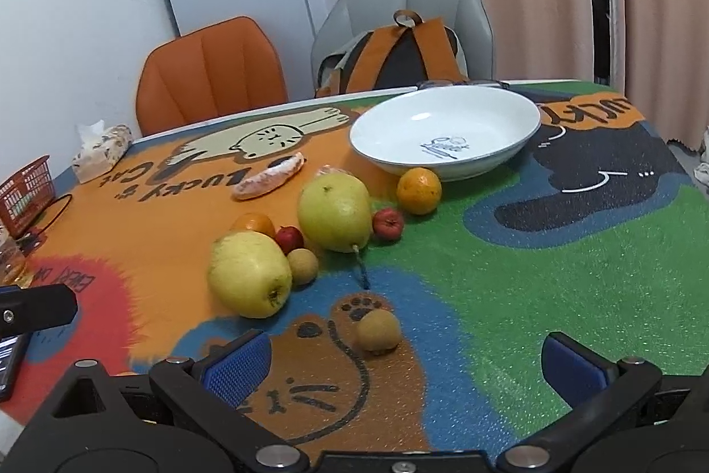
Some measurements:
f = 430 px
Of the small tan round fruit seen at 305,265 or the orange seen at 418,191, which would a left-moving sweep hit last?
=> the small tan round fruit
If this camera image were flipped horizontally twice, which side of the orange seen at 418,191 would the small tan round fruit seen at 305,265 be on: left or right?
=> left
